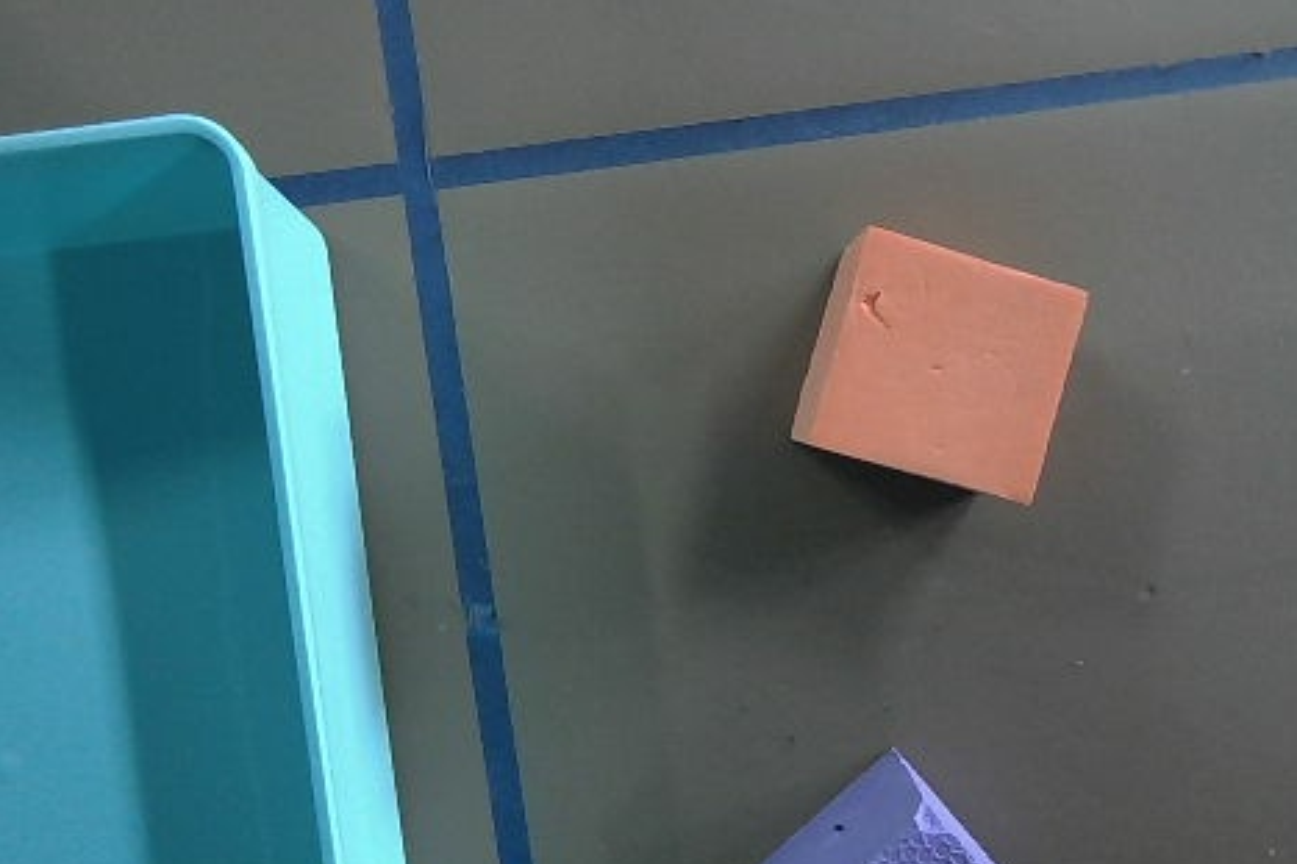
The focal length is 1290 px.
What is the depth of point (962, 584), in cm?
40.2
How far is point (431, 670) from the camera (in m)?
0.390
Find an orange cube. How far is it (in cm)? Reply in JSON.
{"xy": [940, 365], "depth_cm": 34.3}
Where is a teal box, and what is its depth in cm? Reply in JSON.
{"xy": [109, 590], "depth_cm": 38.1}
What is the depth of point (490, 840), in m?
0.392
